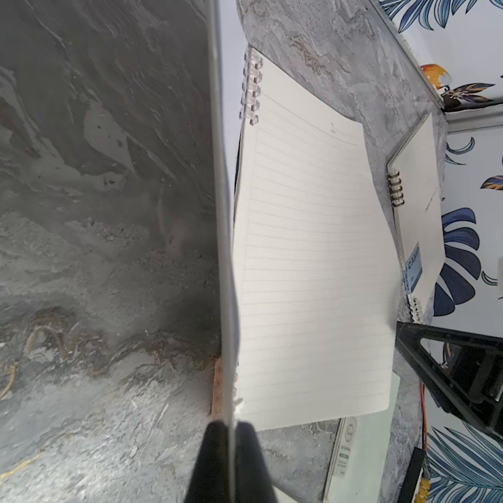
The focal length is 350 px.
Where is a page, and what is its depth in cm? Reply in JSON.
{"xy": [316, 258], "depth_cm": 33.6}
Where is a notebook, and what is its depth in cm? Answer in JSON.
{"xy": [414, 186], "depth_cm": 51.6}
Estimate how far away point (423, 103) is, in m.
0.553
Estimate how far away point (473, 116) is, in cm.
68.6
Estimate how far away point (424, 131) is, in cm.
53.6
